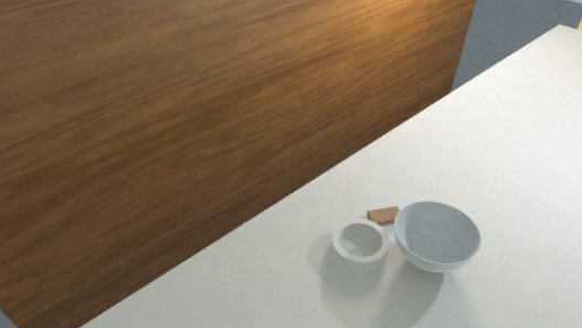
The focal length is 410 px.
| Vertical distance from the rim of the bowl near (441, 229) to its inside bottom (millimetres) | 65 millimeters |
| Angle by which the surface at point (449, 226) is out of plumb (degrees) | 31 degrees |
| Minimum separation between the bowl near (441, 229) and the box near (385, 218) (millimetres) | 39 millimeters |
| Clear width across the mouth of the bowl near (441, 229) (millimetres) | 133 millimeters |
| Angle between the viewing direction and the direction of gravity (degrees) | 51 degrees |
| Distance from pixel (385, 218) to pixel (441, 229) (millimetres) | 99 millimeters |
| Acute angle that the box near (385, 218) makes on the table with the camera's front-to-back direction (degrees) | 79 degrees |
